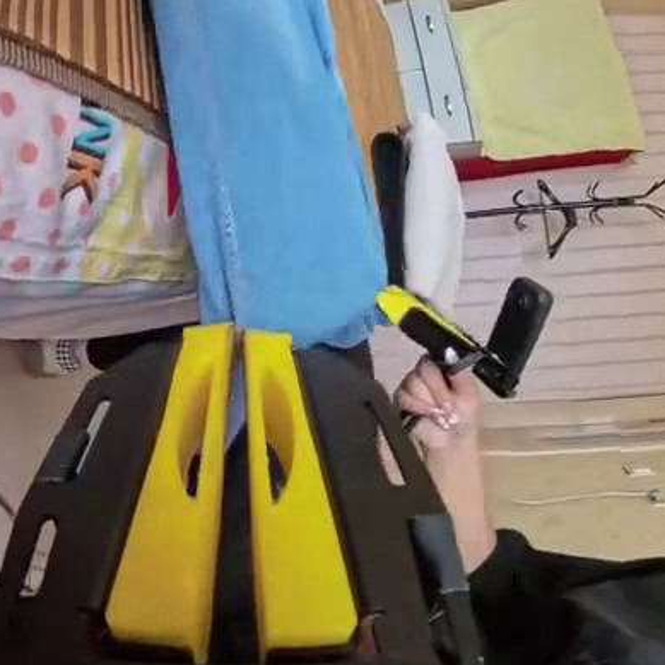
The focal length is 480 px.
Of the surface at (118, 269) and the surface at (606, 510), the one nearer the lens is the surface at (118, 269).
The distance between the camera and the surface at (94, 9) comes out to thirty-two centimetres.
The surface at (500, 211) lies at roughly three hundred ninety centimetres from the camera.
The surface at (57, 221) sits thirty-four centimetres from the camera.
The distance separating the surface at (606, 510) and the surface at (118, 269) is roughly two hundred thirty-seven centimetres.
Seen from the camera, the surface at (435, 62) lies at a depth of three hundred fifty-two centimetres.
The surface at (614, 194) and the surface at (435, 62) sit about one hundred eighty-nine centimetres from each other.
